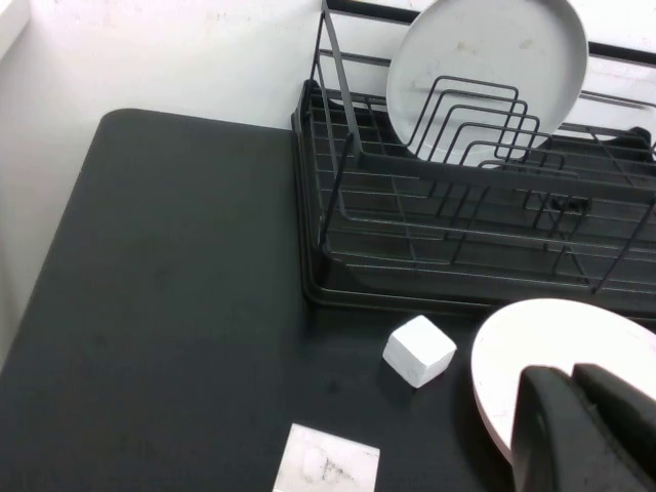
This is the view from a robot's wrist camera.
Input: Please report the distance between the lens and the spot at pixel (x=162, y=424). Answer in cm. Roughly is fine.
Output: 38
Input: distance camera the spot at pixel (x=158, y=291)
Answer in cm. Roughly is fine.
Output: 46
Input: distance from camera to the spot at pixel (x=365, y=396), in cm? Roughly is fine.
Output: 42
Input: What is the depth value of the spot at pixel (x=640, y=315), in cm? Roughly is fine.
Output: 53
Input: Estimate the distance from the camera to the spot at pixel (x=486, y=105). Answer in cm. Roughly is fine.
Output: 64
